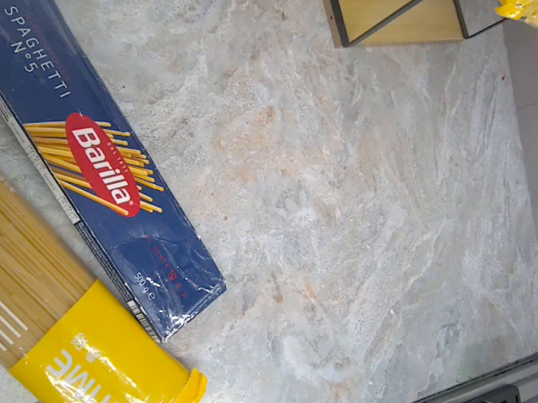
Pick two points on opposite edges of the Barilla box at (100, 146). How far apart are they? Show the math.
True size ≈ 7.4 cm
Endpoints: (45, 180), (131, 128)
Size in the image = √((131 - 45)² + (180 - 128)²) = 100 px
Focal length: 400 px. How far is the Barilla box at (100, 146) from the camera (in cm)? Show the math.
Depth = focal length × true size / size in the image = 400 × 7.4 / 100 = 29.6 cm
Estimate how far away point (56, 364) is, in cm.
27.6
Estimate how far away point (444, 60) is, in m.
0.65
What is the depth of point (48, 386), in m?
0.27
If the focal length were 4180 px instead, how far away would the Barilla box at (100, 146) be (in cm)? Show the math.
Depth = focal length × true size / size in the image = 4180 × 7.4 / 100 = 309.3 cm
